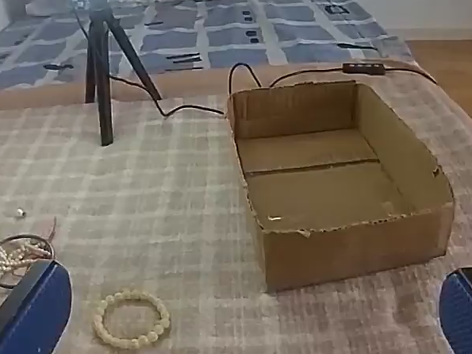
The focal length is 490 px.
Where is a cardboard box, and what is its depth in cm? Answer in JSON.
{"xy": [345, 192], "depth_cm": 48.7}
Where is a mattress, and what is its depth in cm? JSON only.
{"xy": [292, 20], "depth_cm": 114.3}
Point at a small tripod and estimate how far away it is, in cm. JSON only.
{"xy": [102, 20], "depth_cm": 61.8}
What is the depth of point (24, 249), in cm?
42.3
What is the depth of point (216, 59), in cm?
91.3
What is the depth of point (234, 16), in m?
1.181
